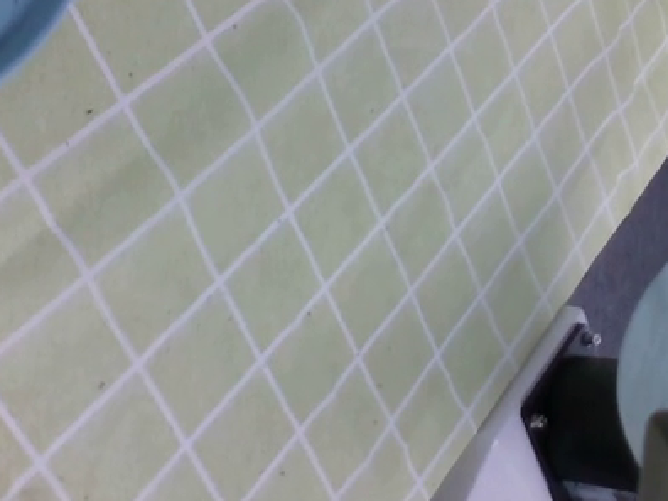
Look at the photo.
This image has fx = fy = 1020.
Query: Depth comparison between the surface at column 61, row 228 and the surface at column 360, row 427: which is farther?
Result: It's the surface at column 360, row 427.
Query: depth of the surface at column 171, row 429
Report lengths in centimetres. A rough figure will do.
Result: Somewhere near 40 cm.
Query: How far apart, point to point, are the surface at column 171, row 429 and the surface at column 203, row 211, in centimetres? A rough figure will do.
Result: My estimate is 9 cm.
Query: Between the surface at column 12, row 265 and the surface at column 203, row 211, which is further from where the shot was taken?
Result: Looks like the surface at column 203, row 211.
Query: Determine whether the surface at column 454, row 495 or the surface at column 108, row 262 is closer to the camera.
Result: The nearer one is the surface at column 108, row 262.
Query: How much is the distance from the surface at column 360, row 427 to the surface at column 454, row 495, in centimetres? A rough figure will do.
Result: 10 cm or so.
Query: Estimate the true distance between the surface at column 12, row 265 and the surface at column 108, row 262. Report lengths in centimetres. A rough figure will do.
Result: roughly 4 cm
